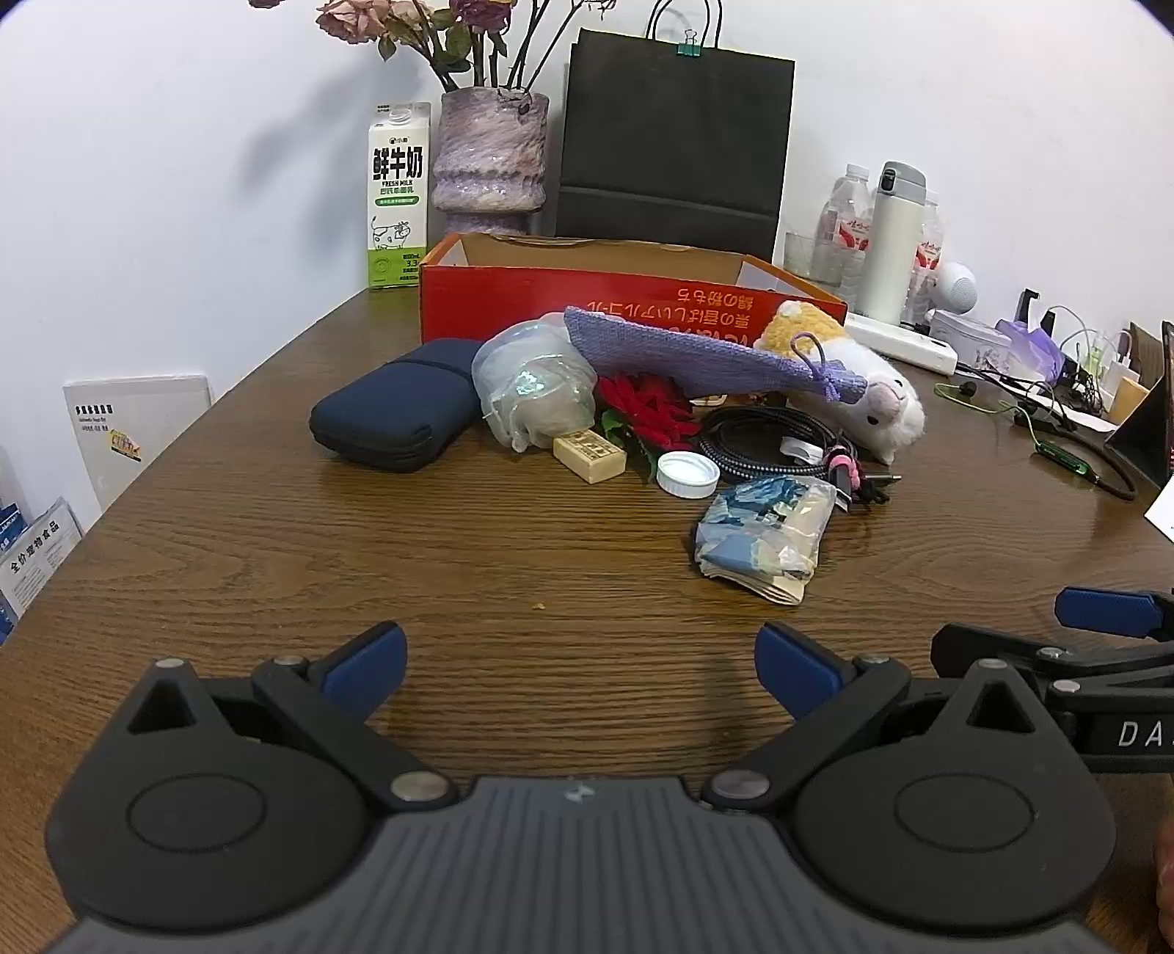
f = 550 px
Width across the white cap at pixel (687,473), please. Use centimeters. Approximately 3.0 cm.
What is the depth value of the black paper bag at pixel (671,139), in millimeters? Maybe 514 mm.
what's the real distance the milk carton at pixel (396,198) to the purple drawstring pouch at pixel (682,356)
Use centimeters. The distance is about 48.6 cm.
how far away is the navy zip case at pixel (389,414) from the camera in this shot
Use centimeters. Close to 24.6 cm.
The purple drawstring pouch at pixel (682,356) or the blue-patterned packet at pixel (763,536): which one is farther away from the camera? The purple drawstring pouch, by depth.
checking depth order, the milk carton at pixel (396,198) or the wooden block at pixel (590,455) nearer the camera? That would be the wooden block.
